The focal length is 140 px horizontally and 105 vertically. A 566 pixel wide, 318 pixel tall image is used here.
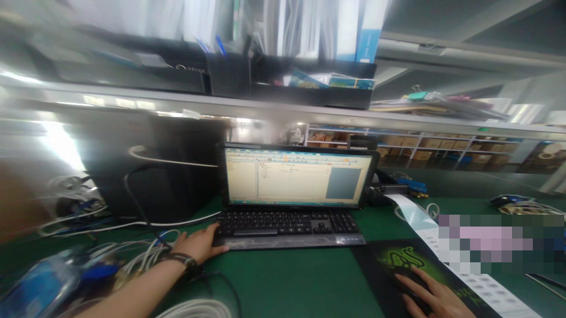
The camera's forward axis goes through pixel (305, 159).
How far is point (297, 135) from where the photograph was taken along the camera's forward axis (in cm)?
106.0

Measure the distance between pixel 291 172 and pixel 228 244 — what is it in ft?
0.954

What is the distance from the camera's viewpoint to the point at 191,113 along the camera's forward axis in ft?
1.049

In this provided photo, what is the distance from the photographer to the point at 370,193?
1.913 ft

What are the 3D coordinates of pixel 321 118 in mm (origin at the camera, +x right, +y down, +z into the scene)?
(40, -141, 359)

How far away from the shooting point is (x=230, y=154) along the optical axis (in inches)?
14.93

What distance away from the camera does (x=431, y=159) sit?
624.9 centimetres

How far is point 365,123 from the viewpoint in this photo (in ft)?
1.221

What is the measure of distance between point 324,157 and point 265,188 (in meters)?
0.217

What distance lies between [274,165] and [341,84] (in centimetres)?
29.9

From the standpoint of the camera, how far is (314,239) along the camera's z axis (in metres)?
0.386

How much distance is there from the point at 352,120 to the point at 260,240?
0.483m

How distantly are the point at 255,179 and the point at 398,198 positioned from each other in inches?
22.05

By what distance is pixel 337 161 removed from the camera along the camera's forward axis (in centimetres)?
40.6

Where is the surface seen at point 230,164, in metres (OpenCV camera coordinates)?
(-0.211, 0.015, 0.388)

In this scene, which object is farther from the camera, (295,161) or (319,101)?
(295,161)

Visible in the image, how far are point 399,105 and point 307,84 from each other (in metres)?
0.223

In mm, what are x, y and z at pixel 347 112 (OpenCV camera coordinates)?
(98, -154, 338)

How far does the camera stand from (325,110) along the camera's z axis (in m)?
0.334
